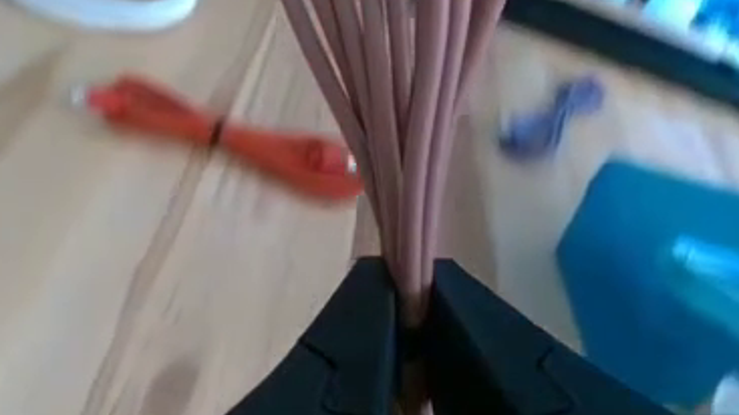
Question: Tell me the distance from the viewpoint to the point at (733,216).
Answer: Roughly 41.0cm from the viewpoint.

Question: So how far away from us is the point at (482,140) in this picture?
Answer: Looks like 46.6cm.

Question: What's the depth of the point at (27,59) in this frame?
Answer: Roughly 36.0cm.

